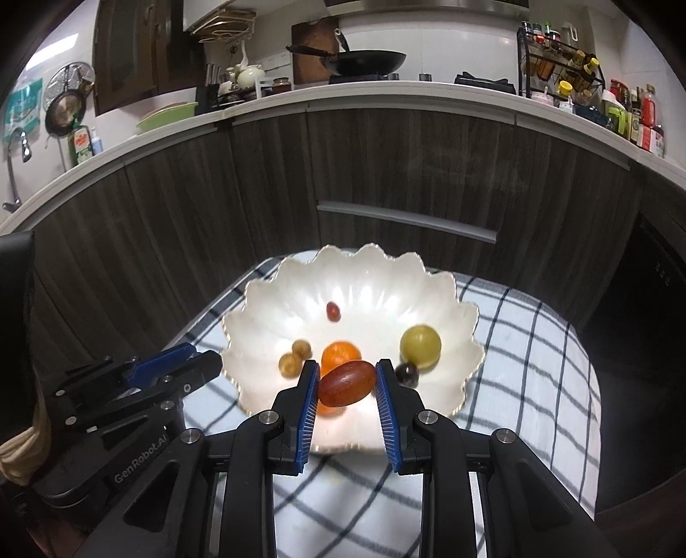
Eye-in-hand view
Query: Is point (416, 407) farther from the camera than the reddish-brown oval fruit located at (347, 383), or is it the other way around?
Result: The farther one is the reddish-brown oval fruit located at (347, 383).
Query: For this image, determine the depth of point (534, 379).
Result: It's about 25.3 cm away.
Query: So which is further, point (370, 313) or point (180, 473)?
Result: My answer is point (370, 313).
Query: How much farther off is point (290, 73) than point (216, 186)?
Result: I'd say 13.1 cm.
Query: Estimate how far from the lens point (394, 323) is.
Result: It's roughly 34.6 cm from the lens.
